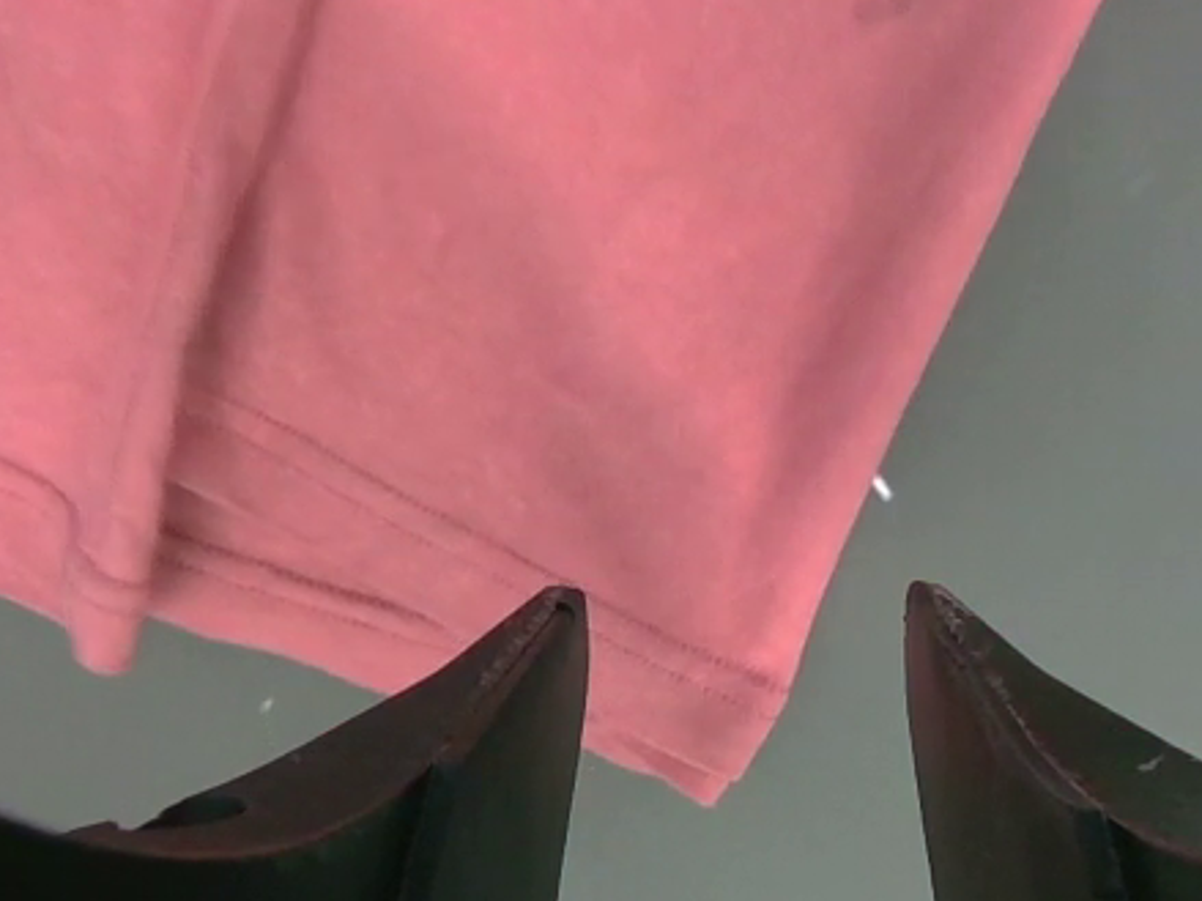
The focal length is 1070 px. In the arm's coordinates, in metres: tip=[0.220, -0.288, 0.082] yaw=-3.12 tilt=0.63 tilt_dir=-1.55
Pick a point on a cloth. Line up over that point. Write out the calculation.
Cloth: pixel (390, 220)
Spot straight below the gripper: (750, 488)
Gap right in the picture ~ -0.067 m
Gap up in the picture ~ 0.052 m
Picture right, in the arm's axes = (cos(yaw), sin(yaw)) = (cos(-3.12), sin(-3.12)) = (-1.000, -0.022)
Picture up, in the arm's axes = (-sin(yaw), cos(yaw)) = (0.022, -1.000)
Move = gap right * picture right + gap up * picture up = -0.067 * (-1.000, -0.022) + 0.052 * (0.022, -1.000) = (0.068, -0.051) m
Goal = tip + move = (0.220, -0.288) + (0.068, -0.051) = (0.288, -0.339) m
Length of the move = sqrt(0.068**2 + (-0.051)**2) = 0.085 m
Lined up before the move (within 0.02 m)? 0.085 >= 0.02, so no
